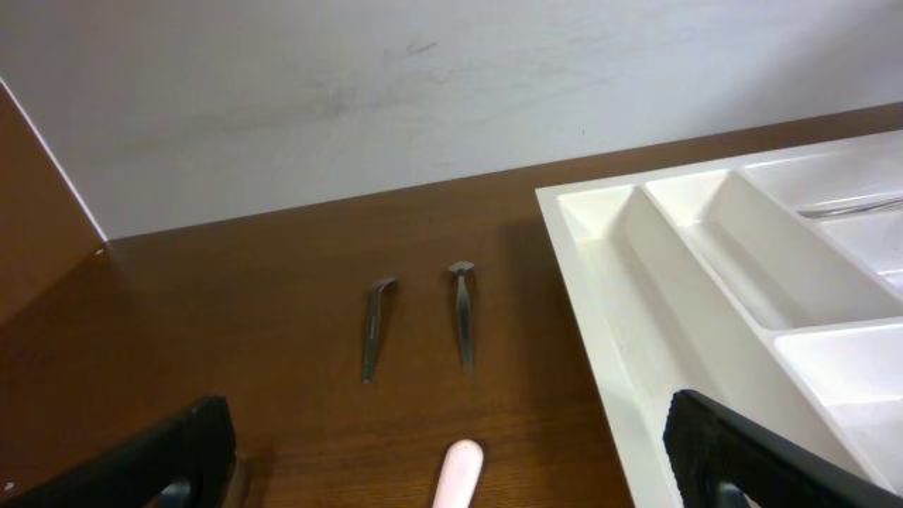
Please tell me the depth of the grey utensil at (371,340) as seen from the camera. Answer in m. ~0.374 meters.
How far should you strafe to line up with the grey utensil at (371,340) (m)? Left by 0.066 meters.
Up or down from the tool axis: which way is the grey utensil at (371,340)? Down.
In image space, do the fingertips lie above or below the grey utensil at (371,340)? Below.
